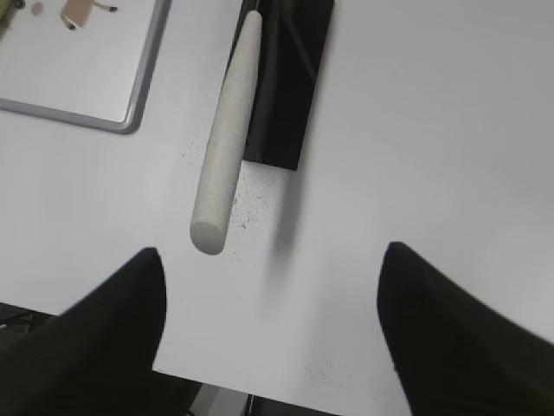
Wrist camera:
**Question:** Report the depth value at the black stand @ (291,79). Measure in cm. Leave out the unit.
**Answer:** 36.3

**Question:** Report the depth value at the spot at (217,397). Measure in cm. Leave out the unit.
**Answer:** 36.2

**Question:** Report the depth value at the spot at (409,317). Measure in cm. Leave out the unit.
**Answer:** 10.1

**Question:** Report the depth value at the spot at (375,238). Measure in cm. Leave out the unit.
**Answer:** 35.7

**Question:** Report the depth value at the spot at (224,254). Measure in cm. Leave out the unit.
**Answer:** 35.9

**Question:** Report the depth value at the spot at (33,132). Measure in cm. Leave out the unit.
**Answer:** 37.1

**Question:** What's the range from the camera to the spot at (325,230) (cm)? Leave out the unit.
**Answer:** 35.9

**Question:** How far away from the viewer does the spot at (273,30) sit (cm)? Leave out the unit.
**Answer:** 25.4

